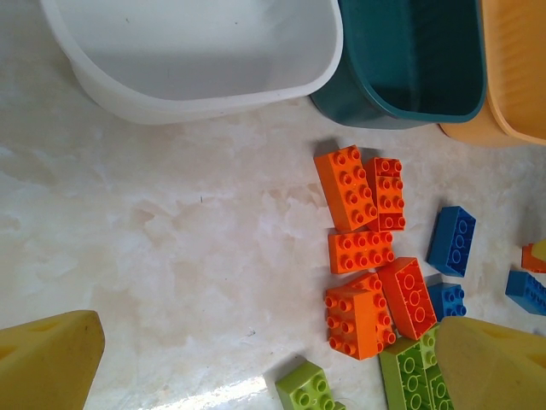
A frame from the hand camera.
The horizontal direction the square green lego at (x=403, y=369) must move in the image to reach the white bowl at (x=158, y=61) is left.
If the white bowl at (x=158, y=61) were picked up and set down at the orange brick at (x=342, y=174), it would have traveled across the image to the right.
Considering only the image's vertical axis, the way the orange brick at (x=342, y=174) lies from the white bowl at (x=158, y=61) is down.
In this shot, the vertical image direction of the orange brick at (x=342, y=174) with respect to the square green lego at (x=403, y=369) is up.
